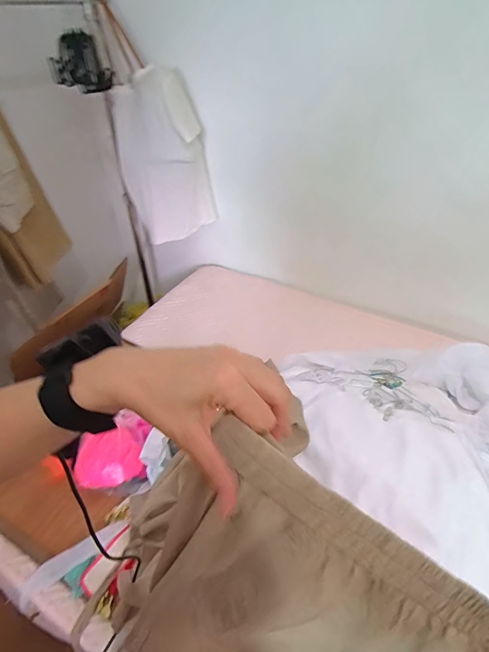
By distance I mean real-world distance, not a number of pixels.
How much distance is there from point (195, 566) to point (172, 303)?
1.179 metres

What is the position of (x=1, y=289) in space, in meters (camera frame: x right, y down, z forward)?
(-0.755, -0.114, 1.198)

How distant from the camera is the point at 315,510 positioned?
0.267 metres

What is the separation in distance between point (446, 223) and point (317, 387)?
2.048 feet

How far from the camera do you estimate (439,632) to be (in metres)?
0.255

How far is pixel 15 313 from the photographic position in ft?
4.080

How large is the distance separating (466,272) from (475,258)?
0.157 feet

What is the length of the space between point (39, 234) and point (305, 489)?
1280mm

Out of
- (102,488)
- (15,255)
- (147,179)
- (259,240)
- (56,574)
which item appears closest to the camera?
(56,574)

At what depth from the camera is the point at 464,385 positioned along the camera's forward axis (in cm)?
107.3

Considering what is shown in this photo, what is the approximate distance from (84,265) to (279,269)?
2.650ft

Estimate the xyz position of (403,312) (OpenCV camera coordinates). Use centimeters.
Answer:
(54.9, -4.7, 133.4)

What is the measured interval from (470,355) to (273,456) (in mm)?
1004

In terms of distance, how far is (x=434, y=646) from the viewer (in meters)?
0.266

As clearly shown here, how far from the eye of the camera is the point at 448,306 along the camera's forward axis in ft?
4.052

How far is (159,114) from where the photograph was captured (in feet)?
3.953

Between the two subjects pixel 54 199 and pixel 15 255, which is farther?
pixel 54 199

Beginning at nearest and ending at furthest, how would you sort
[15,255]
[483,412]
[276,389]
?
[276,389] → [483,412] → [15,255]

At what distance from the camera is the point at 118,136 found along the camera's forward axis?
1.303 m

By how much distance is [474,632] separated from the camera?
237 millimetres

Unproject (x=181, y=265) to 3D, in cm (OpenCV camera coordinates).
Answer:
(-26.2, -24.8, 159.3)

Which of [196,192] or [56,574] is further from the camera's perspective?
[196,192]

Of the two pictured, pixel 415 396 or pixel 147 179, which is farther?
pixel 147 179
